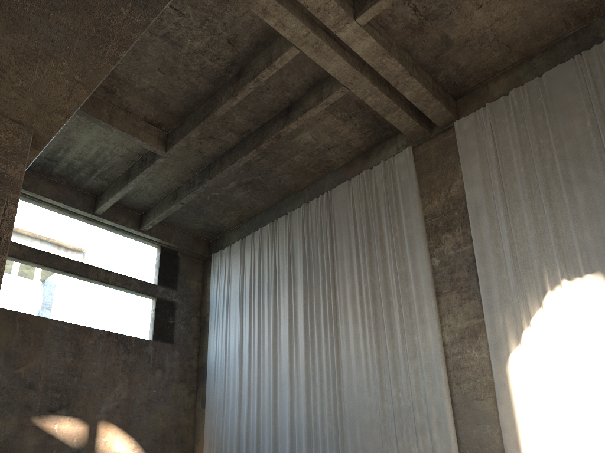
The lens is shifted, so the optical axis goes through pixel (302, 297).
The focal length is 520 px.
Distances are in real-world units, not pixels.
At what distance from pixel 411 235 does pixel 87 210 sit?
29.7 feet

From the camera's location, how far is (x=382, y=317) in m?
11.4

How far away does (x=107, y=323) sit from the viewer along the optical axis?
39.7m

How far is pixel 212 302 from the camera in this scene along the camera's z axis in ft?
53.3

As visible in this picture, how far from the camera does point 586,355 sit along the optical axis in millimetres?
8270

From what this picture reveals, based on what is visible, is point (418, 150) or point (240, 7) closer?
point (240, 7)

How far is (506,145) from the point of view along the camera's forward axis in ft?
33.7

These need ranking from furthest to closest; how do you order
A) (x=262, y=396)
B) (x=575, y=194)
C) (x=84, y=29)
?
1. (x=262, y=396)
2. (x=575, y=194)
3. (x=84, y=29)

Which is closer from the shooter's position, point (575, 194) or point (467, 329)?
point (575, 194)

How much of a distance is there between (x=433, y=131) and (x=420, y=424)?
656 cm

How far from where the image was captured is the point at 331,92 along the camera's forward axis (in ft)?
35.0

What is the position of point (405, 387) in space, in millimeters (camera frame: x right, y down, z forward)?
(2058, 1823, 10425)

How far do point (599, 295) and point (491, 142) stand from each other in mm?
3868

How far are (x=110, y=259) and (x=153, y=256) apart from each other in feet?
11.4

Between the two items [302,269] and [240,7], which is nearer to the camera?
[240,7]

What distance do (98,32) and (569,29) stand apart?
32.3 ft

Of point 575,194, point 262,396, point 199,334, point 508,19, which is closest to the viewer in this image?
point 575,194

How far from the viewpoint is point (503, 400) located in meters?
8.99

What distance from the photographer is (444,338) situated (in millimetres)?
10307

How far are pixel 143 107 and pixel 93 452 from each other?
8.50 metres

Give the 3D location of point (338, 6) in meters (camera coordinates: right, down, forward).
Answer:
(0.60, -4.90, 8.76)

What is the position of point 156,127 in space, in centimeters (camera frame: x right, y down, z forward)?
(-344, -399, 1220)

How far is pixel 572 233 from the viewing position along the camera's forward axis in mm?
8901
